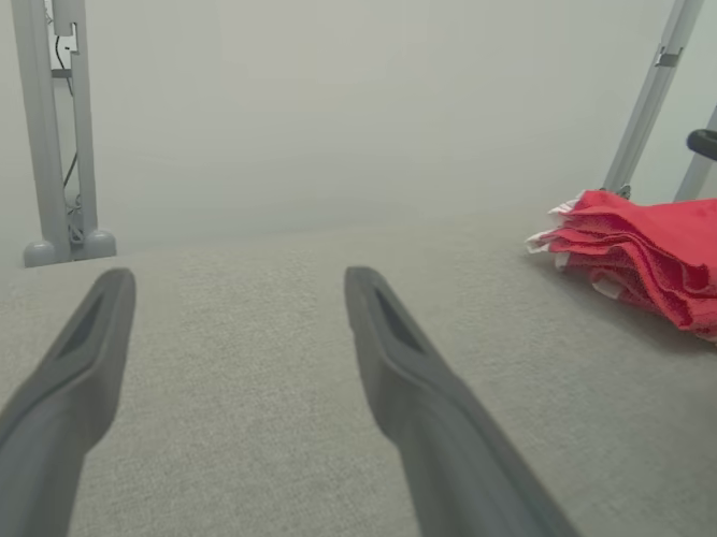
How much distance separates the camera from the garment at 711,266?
I'd estimate 352 millimetres.
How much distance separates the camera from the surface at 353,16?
I'd estimate 684 millimetres.
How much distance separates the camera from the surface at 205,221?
I'd estimate 723 millimetres.
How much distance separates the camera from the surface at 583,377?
I'd estimate 327 millimetres.
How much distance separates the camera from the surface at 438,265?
I'd estimate 431 millimetres.
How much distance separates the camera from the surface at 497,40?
I'd estimate 822 millimetres.
